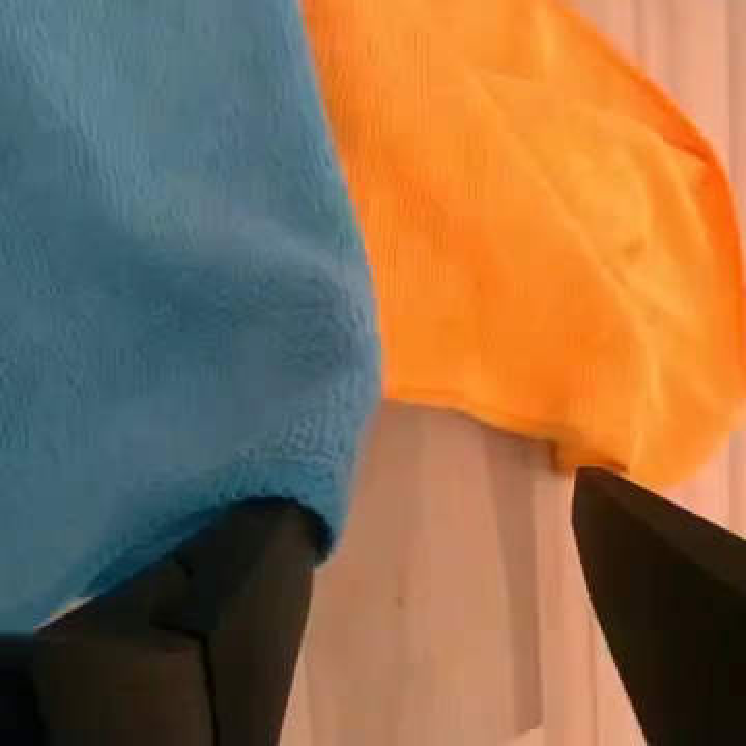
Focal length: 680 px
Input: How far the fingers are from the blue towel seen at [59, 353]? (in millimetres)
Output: 94 millimetres
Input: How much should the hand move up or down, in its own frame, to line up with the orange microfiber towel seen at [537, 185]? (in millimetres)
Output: 37 millimetres up
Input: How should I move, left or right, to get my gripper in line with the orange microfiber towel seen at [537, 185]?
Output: right
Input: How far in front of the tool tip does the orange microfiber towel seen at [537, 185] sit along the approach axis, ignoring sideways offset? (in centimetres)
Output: 13 centimetres
